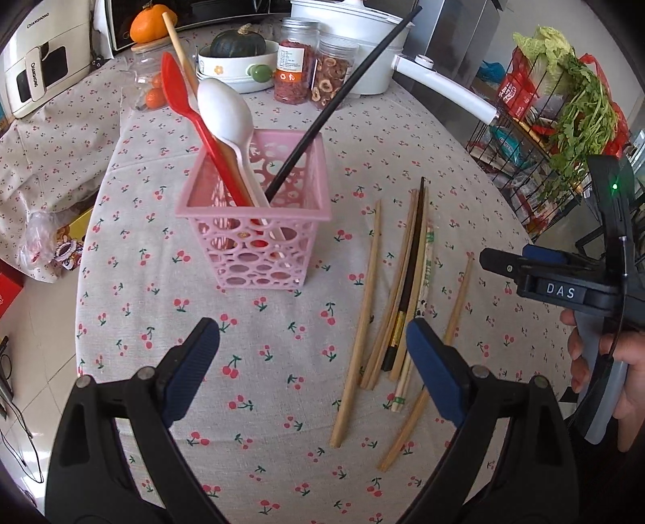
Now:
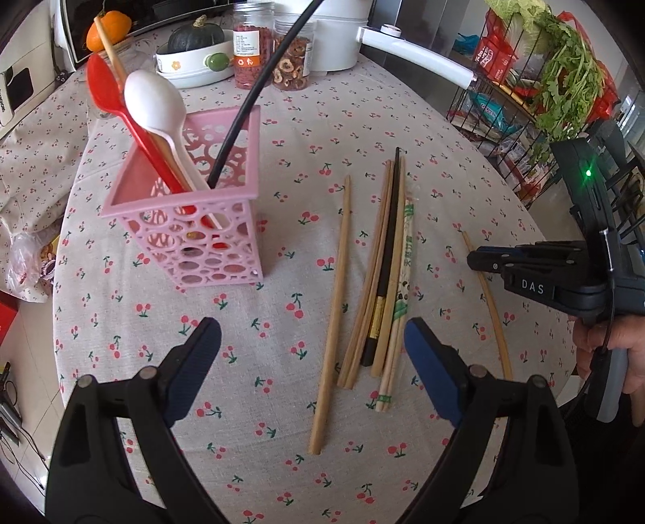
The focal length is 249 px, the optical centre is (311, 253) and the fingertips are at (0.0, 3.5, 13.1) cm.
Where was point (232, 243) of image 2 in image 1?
[289, 253]
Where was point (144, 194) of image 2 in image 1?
[208, 199]
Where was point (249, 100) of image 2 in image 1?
[315, 127]
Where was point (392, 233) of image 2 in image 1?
[414, 257]
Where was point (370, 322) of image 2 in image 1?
[392, 333]
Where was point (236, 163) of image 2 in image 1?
[289, 180]
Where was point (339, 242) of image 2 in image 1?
[369, 260]
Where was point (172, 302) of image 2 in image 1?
[212, 300]
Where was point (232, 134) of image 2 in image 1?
[295, 156]
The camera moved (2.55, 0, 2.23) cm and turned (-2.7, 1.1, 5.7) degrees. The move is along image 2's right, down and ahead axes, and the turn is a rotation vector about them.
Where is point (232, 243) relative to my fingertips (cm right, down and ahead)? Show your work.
Match in image 1: (289, 253)
Lens distortion: small
With the camera's turn undone = (289, 253) rotated by (2.7, -1.1, -5.7) degrees = (284, 244)
Disparity in x = 284 − 232 = 52 px
Pixels from centre = 284 − 311 = -27 px
Depth = (focal length × move right − pixels from centre × move ahead) ÷ disparity = (249 × 2.55 − (-27) × 2.23) ÷ 52 = (634.95 − (-60.21)) ÷ 52 = 695.16 ÷ 52 = 13.4 cm
Right of the camera ≈ -4.4 cm
Down from the camera ≈ -0.6 cm
Offset = (right, down, depth) − fingertips = (-4.4, -0.6, 13.4) − (0.0, 3.5, 13.1) = (-4.4, -4.1, 0.3) cm
Between the fingers? no
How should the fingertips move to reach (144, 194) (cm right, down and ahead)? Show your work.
Match in image 1: (208, 199)
Lens distortion: too large to triangulate
Depth by eye ≈ 11.5 cm
Right of the camera ≈ -9.4 cm
Down from the camera ≈ -3.3 cm
Offset = (right, down, depth) − fingertips = (-9.4, -3.3, 11.5) − (0.0, 3.5, 13.1) = (-9.4, -6.8, -1.6) cm
Between the fingers? no
